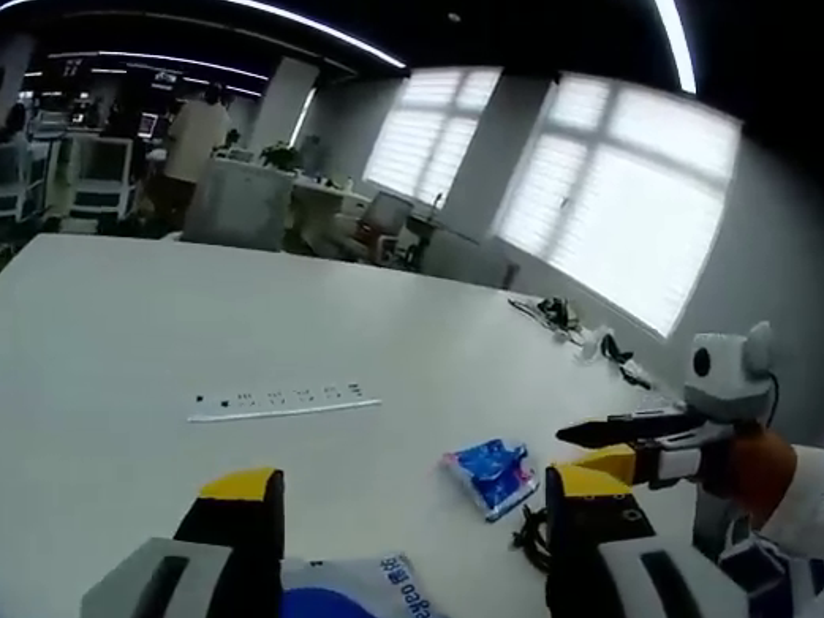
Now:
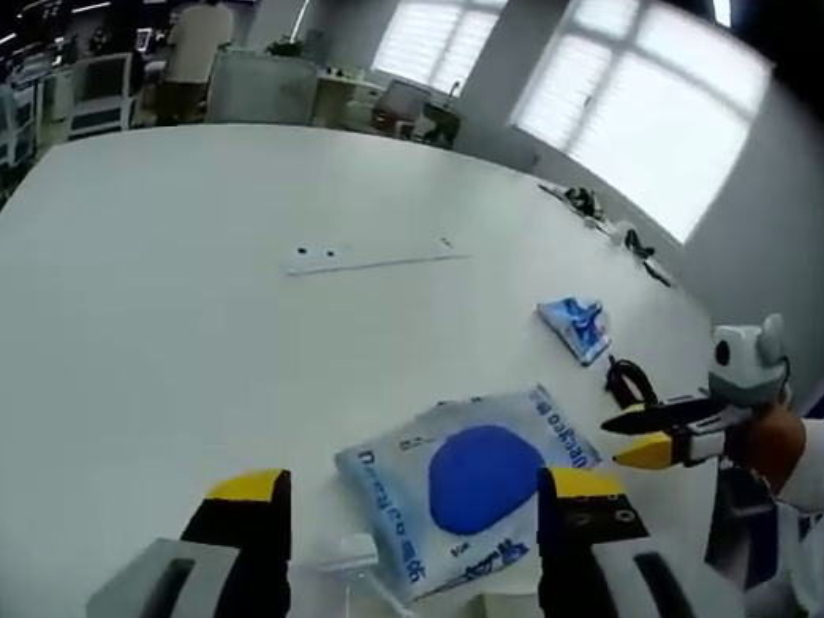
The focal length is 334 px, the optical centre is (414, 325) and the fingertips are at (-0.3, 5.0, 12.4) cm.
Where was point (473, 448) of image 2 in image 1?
[304, 606]
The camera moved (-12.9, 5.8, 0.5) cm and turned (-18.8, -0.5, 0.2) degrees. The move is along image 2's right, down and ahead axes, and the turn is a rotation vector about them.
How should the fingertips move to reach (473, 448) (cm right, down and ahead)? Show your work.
In image 1: (304, 606)
Lens distortion: too large to triangulate
Depth ≈ 23.8 cm
Right of the camera ≈ 4.5 cm
Down from the camera ≈ 9.3 cm
From the fingertips = (right, down, depth) - fingertips = (4.5, 9.3, 23.8) - (-0.3, 5.0, 12.4) = (4.8, 4.3, 11.4) cm
Between the fingers? no
